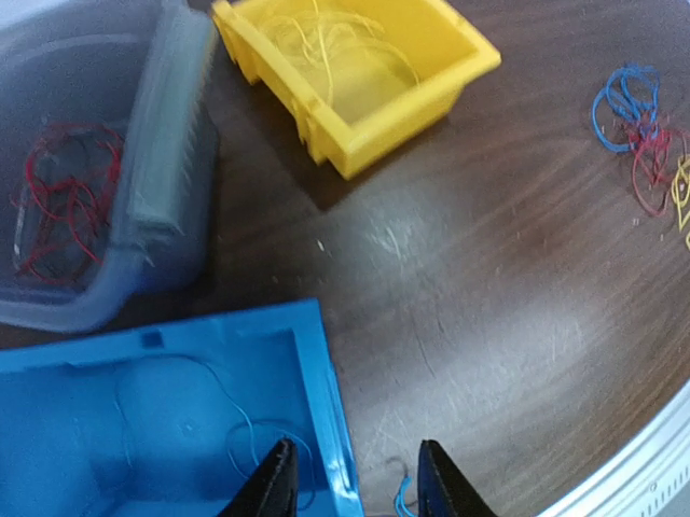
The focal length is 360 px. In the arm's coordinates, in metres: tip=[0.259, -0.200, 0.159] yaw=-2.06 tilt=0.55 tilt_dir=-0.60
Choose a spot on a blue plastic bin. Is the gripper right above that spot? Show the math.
Blue plastic bin: pixel (123, 65)
Where the gripper would land: (343, 371)
Gap right in the image ≈ -0.144 m
Gap up in the image ≈ 0.190 m
Image right, in the arm's axes = (cos(yaw), sin(yaw)) = (cos(-2.06), sin(-2.06)) = (-0.470, -0.883)
Image up, in the arm's axes = (-sin(yaw), cos(yaw)) = (0.883, -0.470)
Move = gap right * image right + gap up * image up = -0.144 * (-0.470, -0.883) + 0.190 * (0.883, -0.470) = (0.235, 0.038) m
New position = tip + move = (0.259, -0.200) + (0.235, 0.038) = (0.494, -0.162) m
Distance to move = sqrt(0.235^2 + 0.038^2) = 0.238 m
Lined up (within 0.02 m)? 0.238 >= 0.02, so no
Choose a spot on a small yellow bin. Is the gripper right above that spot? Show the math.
Small yellow bin: pixel (364, 72)
Where the gripper would land: (343, 371)
Gap right in the image ≈ 0.015 m
Gap up in the image ≈ 0.231 m
Image right, in the arm's axes = (cos(yaw), sin(yaw)) = (cos(-2.06), sin(-2.06)) = (-0.470, -0.883)
Image up, in the arm's axes = (-sin(yaw), cos(yaw)) = (0.883, -0.470)
Move = gap right * image right + gap up * image up = 0.015 * (-0.470, -0.883) + 0.231 * (0.883, -0.470) = (0.197, -0.122) m
New position = tip + move = (0.259, -0.200) + (0.197, -0.122) = (0.456, -0.322) m
Distance to move = sqrt(0.197^2 + (-0.122)^2) = 0.232 m
Lined up (within 0.02 m)? 0.232 >= 0.02, so no
